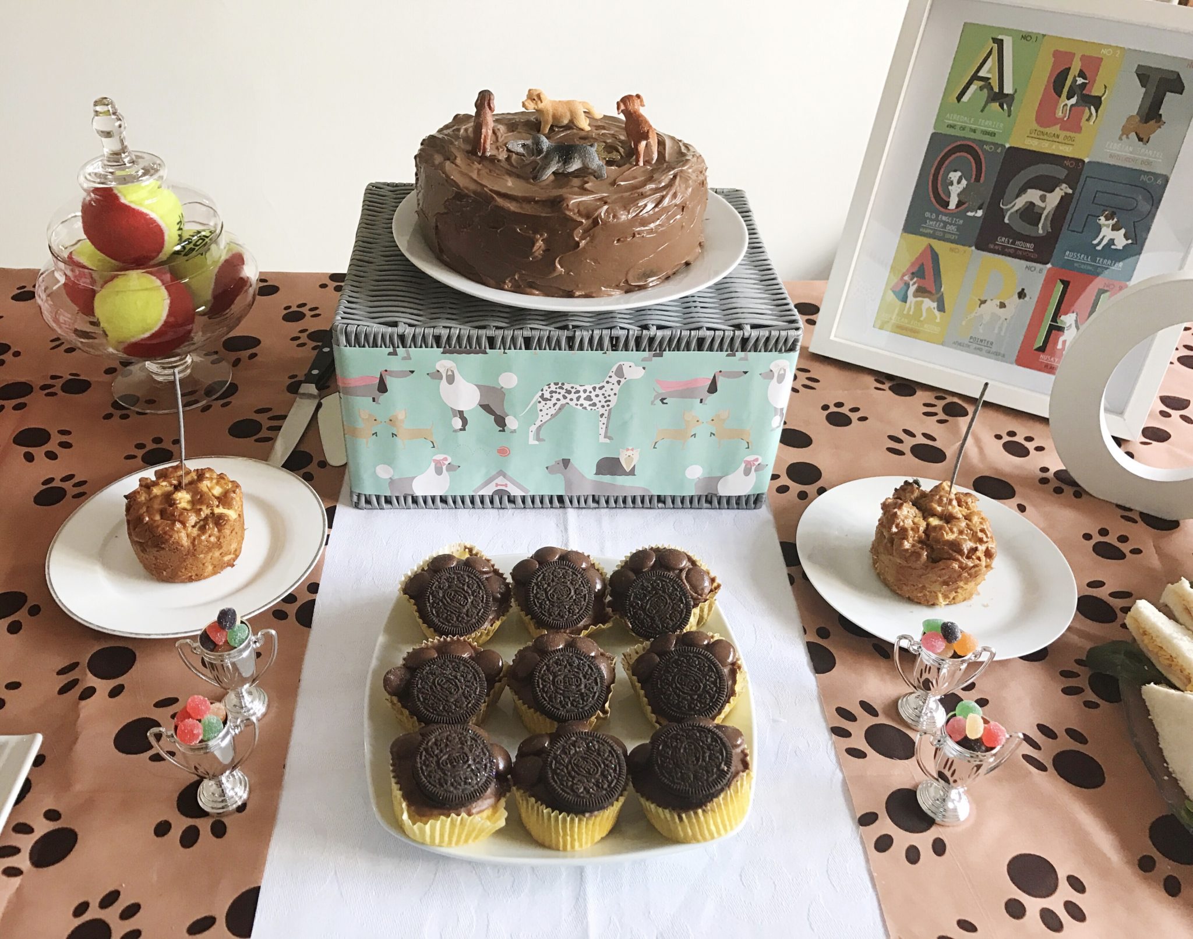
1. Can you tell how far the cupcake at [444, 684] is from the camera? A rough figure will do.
33 in
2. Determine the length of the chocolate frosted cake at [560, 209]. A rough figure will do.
8 in
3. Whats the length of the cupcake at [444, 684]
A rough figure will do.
3 in
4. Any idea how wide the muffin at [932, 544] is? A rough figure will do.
3 in
